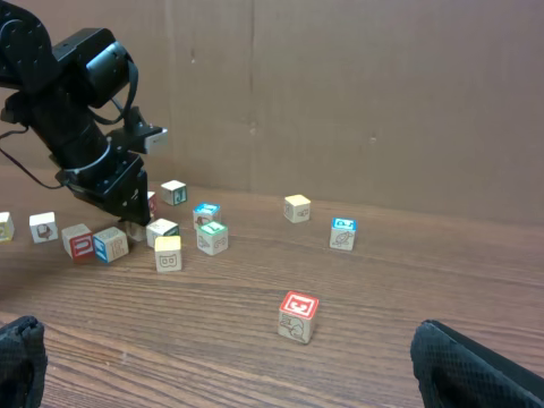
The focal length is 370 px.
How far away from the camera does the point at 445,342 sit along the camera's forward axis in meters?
0.086

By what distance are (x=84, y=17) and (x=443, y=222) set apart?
67.5 cm

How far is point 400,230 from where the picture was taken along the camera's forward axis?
550 millimetres

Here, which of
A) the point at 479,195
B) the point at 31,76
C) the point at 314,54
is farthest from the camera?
the point at 479,195

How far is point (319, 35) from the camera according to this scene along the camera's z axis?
53.5 centimetres

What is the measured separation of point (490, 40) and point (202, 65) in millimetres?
403

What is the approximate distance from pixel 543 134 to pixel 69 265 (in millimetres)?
647

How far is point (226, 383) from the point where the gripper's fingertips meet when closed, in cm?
23.1

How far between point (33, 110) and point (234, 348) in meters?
0.290

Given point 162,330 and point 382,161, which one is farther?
point 382,161

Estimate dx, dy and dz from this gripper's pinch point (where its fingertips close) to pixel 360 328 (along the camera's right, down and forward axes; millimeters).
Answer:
(94, 85, 269)

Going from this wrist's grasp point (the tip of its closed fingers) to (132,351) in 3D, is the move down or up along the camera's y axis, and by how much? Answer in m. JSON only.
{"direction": "down", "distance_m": 0.097}

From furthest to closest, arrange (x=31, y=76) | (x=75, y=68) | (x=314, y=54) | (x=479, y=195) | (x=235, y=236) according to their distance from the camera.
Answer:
(x=479, y=195), (x=314, y=54), (x=235, y=236), (x=75, y=68), (x=31, y=76)

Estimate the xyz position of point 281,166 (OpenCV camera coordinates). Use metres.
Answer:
(0.015, -0.064, 0.628)

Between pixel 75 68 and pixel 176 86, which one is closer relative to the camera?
pixel 75 68

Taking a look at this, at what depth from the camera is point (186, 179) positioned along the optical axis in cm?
67.7

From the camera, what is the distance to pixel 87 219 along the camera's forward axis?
21.10 inches

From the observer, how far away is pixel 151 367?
11.91 inches

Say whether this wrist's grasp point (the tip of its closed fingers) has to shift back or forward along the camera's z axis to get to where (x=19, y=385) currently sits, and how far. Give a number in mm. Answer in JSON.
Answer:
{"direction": "back", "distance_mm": 18}

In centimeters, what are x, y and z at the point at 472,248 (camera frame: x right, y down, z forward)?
(26.3, 5.9, 51.3)

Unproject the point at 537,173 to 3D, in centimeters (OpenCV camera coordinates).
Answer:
(37.6, -4.3, 55.8)

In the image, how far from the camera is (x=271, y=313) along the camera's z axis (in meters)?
0.374

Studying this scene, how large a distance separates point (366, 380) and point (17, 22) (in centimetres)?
41.1

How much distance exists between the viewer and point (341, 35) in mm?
529

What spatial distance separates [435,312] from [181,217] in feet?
1.170

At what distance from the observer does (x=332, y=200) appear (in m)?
0.635

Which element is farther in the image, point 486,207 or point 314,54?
point 486,207
